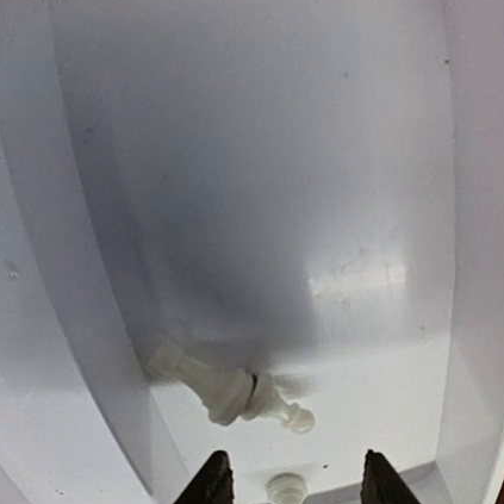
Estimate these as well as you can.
1. How far am I from the bigger white chessman @ (218, 385), measured at the fingertips (mm)?
32 mm
2. How far am I from the white compartmented plastic tray @ (486, 263), measured at the fingertips (mm)?
73 mm
3. How far am I from the tiny white plastic pawn @ (286, 497), measured at the fingertips (mm)?
50 mm
